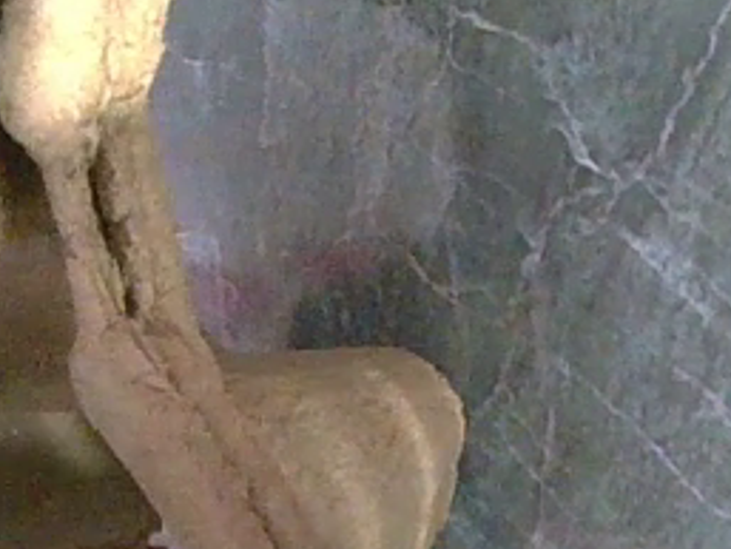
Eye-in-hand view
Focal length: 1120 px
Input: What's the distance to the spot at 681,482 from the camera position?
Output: 10.8 centimetres
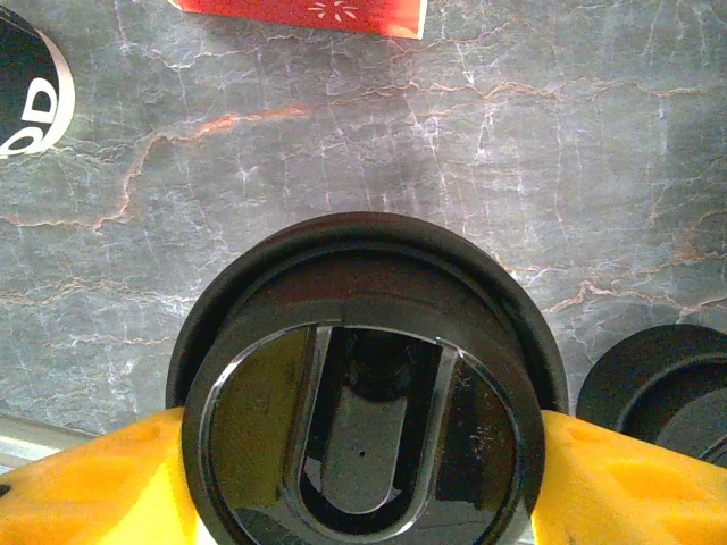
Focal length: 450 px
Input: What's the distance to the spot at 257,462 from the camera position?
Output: 8.3 centimetres
